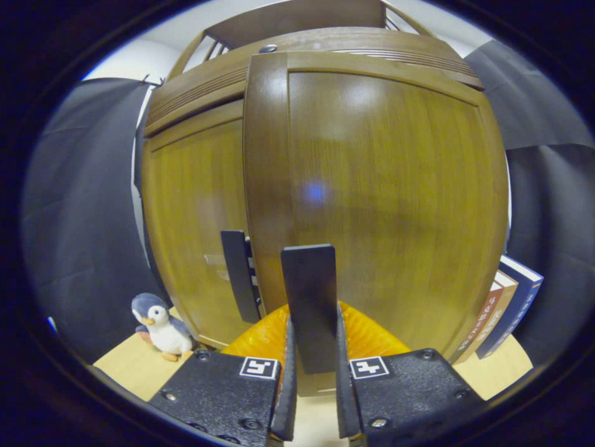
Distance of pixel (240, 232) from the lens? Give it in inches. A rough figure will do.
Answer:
approx. 8 in
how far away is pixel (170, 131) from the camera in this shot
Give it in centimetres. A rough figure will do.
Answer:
approx. 23 cm
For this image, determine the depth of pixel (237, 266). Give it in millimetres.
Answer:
approx. 215 mm
